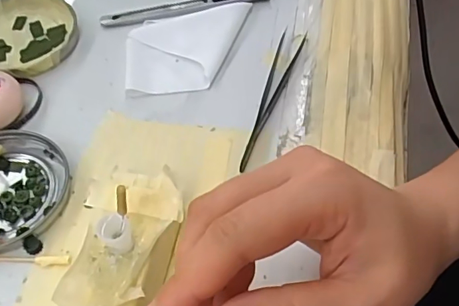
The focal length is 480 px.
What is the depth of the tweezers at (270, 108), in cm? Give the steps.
Edge pixels: (305, 34), (239, 170)
Physical span across the line of sight ≈ 10.0 cm
Apparent span = √((305 − 239)² + (170 − 34)²) = 151 px
Depth = focal length × physical span ÷ apparent span = 480 × 10.0 ÷ 151 = 31.8 cm
